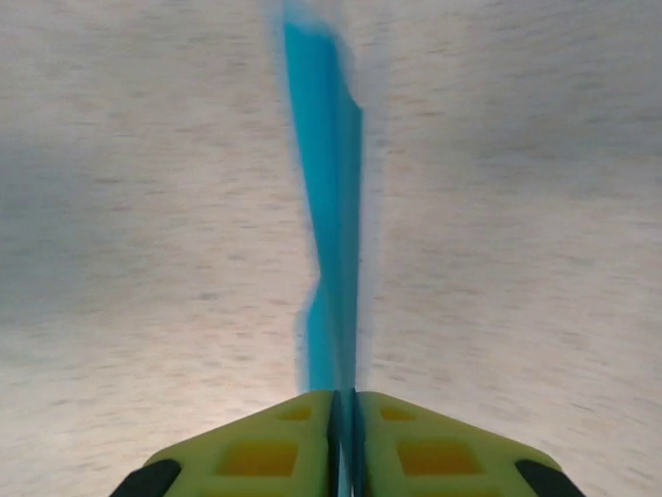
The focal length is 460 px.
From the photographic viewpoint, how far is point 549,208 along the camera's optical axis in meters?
0.22

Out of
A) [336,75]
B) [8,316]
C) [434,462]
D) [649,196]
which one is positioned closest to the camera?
[434,462]

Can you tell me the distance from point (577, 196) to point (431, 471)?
18.6cm

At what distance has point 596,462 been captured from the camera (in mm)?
210

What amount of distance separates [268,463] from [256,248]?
6.96 inches

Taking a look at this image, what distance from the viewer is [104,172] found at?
0.856 feet

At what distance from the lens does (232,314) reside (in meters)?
0.24

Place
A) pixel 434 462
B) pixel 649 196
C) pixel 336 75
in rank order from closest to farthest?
pixel 434 462 < pixel 649 196 < pixel 336 75

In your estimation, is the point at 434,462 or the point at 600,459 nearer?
the point at 434,462

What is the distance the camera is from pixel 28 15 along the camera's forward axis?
0.27m

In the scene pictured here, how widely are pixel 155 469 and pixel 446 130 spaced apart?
0.669ft

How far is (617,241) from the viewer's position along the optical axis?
0.21m

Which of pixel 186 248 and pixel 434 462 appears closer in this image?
pixel 434 462

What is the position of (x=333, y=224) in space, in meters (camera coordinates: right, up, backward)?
(0.001, 0.013, -0.244)

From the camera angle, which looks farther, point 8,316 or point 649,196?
point 8,316

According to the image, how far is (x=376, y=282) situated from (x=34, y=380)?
0.21 meters

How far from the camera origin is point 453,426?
0.07 m

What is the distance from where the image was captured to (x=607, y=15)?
0.701 feet

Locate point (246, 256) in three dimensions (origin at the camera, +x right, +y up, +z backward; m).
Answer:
(-0.045, -0.004, -0.244)

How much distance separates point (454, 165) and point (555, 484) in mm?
186

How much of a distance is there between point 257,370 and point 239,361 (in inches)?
0.45

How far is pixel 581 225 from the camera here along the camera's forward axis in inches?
8.42

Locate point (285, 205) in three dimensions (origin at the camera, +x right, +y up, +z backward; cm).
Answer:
(-2.4, 2.3, -24.1)
